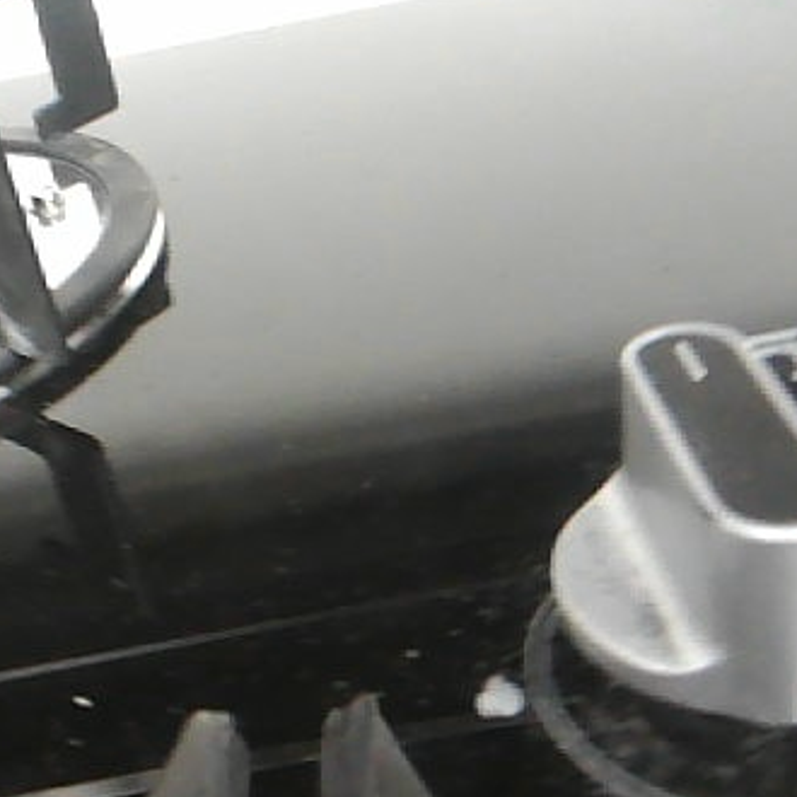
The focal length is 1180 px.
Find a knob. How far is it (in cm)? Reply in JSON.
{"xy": [730, 580], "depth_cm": 12.7}
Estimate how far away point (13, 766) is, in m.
0.170
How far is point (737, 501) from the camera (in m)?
0.127
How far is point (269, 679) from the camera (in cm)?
17.5
